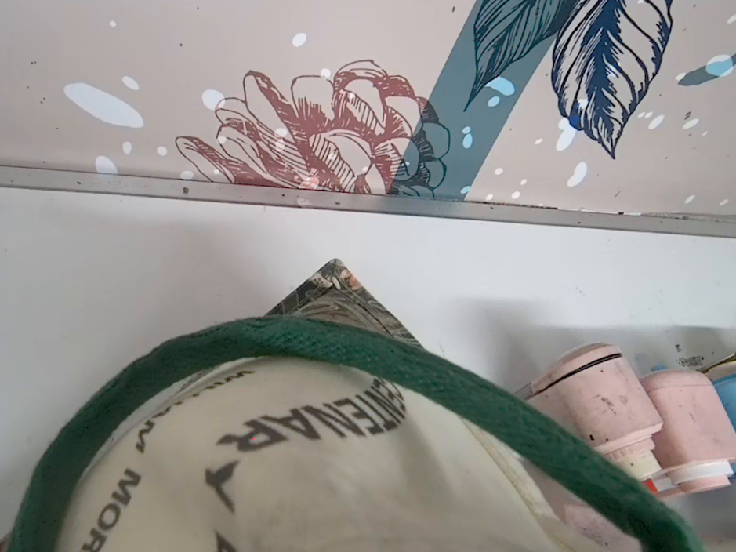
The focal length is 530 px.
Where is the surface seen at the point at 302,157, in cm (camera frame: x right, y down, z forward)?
(-6.7, -10.5, 51.0)

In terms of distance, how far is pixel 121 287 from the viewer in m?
0.387

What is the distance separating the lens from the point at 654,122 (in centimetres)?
59.3

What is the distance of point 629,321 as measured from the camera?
56.4cm

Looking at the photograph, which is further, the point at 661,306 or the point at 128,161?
the point at 661,306

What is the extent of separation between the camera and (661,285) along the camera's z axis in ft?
1.998

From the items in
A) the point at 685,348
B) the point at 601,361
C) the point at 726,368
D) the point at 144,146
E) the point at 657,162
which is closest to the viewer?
the point at 601,361

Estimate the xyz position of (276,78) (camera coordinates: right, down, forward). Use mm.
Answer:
(-80, -152, 441)

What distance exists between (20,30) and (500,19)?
1.203ft

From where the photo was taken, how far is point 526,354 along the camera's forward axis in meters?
0.498

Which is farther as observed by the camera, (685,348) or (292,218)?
(685,348)

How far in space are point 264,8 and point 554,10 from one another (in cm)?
22.9

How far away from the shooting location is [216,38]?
40.1 cm

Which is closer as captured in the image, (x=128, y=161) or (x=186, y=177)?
(x=128, y=161)

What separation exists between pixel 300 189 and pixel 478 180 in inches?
7.41

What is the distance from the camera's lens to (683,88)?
1.856 ft

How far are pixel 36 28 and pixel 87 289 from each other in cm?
18.2

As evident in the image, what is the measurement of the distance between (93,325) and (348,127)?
11.01 inches

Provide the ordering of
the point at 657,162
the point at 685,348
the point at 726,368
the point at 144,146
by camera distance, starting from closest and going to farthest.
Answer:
the point at 144,146
the point at 726,368
the point at 685,348
the point at 657,162

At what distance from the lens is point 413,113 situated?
0.507 metres

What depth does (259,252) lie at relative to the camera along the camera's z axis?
452 mm

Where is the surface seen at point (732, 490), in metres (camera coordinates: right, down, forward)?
(0.291, 0.168, 0.498)

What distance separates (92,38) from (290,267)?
227mm
